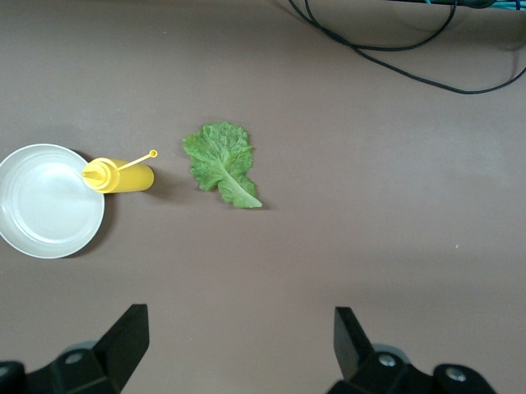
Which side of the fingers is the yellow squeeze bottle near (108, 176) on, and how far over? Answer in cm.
Maybe 19.1 cm left.

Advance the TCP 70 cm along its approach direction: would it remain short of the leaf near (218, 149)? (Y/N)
N

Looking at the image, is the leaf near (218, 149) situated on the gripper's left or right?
From what I can see, left.

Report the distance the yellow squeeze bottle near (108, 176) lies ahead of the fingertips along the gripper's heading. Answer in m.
Estimated 0.261 m.

